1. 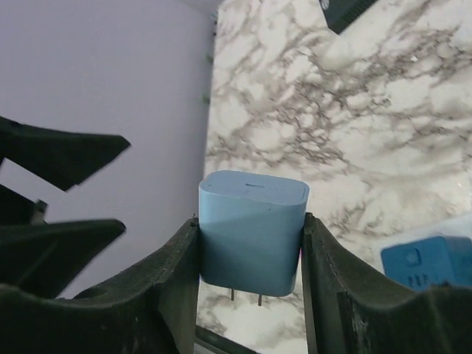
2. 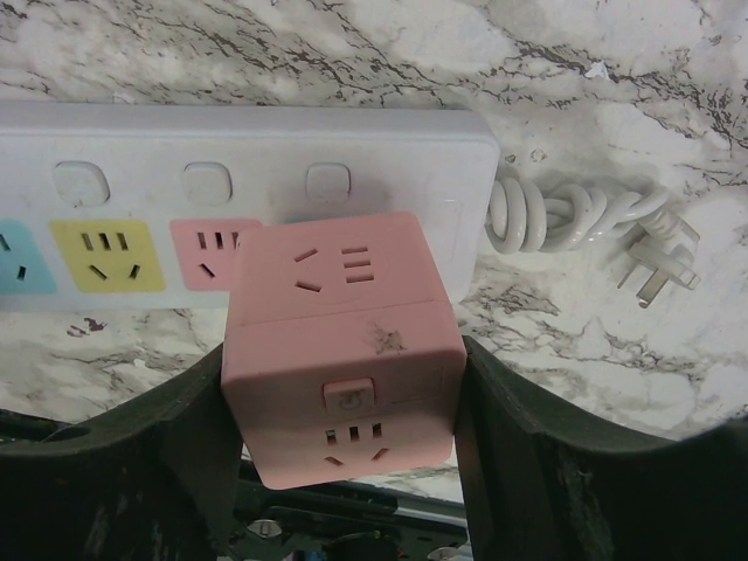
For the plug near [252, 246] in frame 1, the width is 4 centimeters.
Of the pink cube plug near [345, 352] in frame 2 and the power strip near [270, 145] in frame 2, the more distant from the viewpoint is the power strip.
